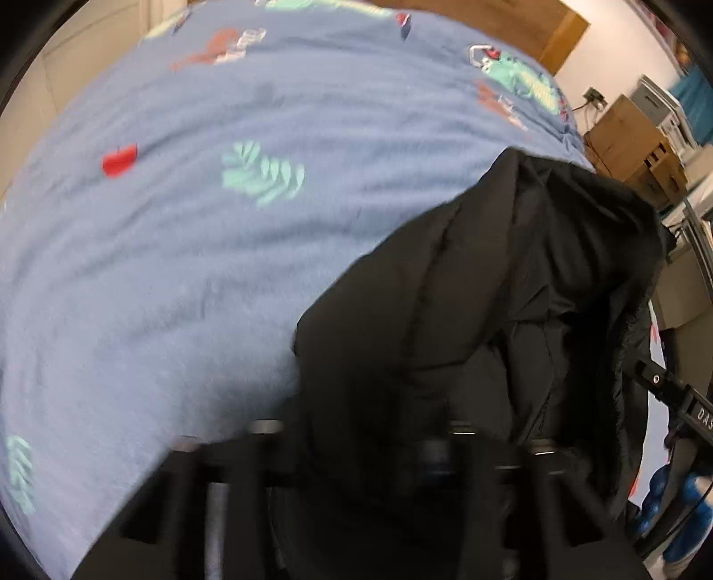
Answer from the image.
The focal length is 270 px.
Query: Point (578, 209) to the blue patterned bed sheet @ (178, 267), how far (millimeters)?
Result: I'd say 283 mm.
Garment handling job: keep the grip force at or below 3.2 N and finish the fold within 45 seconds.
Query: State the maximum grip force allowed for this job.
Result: 3.2 N
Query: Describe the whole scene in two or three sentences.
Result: A black, puffy piece of fabric, possibly a jacket, is bunched up on a blue sheet printed with green, red and orange designs. Dark gripper parts are blurred along the bottom edge, and part of another dark device with a blue glove-like shape beside it shows at the right. Wooden furniture and a white wall are visible in the background.
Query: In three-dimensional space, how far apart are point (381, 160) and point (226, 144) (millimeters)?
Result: Just about 155 mm.
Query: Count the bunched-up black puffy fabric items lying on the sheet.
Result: One
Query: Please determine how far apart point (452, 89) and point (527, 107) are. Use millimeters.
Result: The distance is about 315 mm.
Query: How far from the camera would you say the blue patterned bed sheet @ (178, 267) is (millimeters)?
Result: About 158 mm from the camera.
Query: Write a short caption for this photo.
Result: Black puffy fabric on a blue patterned sheet
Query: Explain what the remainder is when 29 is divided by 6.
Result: The remainder is 5, because 6 times 4 is 24 and 29 minus 24 is 5.
